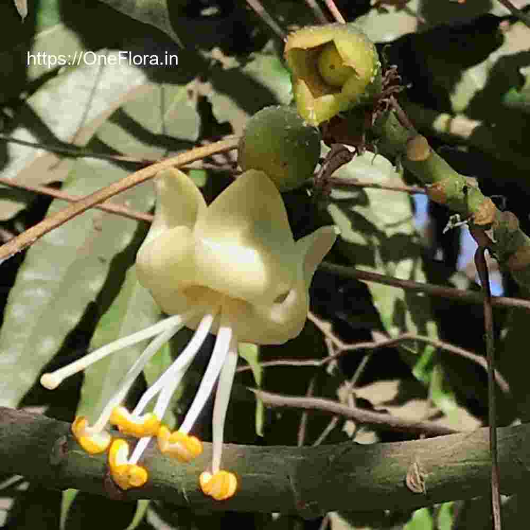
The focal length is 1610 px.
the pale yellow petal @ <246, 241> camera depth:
25.6 centimetres
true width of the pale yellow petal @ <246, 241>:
1.5 centimetres
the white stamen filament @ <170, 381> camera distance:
26.1 centimetres
